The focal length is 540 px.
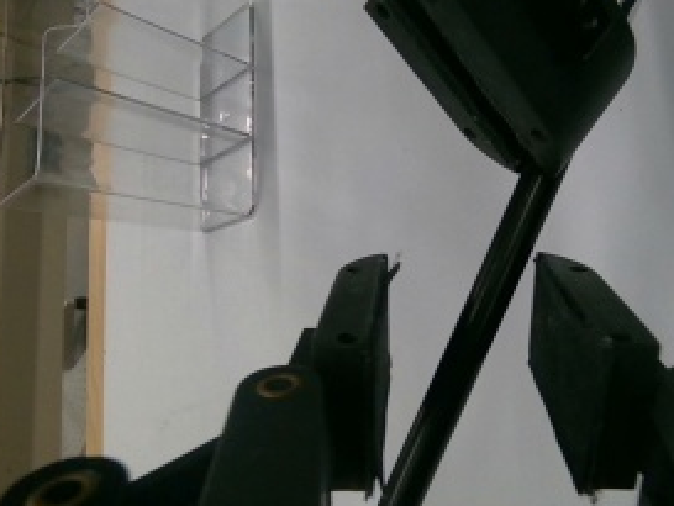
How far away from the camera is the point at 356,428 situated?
0.076m

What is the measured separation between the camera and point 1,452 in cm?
126.9

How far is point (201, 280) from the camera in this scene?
13.05 inches

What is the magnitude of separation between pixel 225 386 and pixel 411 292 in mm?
141

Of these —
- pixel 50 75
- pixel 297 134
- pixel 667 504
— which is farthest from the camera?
pixel 297 134

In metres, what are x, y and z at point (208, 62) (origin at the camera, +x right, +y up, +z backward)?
(-0.065, 0.098, -0.290)

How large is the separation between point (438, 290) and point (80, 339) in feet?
6.986

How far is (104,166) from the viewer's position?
0.244 metres

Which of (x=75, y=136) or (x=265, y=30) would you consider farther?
(x=265, y=30)

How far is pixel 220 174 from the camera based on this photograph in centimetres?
28.5

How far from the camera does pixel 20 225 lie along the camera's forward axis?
1394 mm

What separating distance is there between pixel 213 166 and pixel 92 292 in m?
0.291

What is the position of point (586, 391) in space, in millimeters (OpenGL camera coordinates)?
(35, -19, -70)

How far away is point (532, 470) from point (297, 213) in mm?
160

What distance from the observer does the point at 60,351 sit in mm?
1401

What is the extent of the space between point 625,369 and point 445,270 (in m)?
0.137

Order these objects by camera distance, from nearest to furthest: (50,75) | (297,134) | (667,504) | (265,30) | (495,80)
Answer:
1. (667,504)
2. (495,80)
3. (50,75)
4. (297,134)
5. (265,30)

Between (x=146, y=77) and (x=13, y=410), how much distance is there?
129.6cm

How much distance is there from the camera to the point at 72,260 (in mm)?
2119

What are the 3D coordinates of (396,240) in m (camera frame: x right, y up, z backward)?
(0.025, 0.005, -0.220)

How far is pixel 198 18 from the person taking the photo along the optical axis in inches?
11.40

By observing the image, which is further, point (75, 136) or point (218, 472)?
point (75, 136)

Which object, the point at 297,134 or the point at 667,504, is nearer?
the point at 667,504
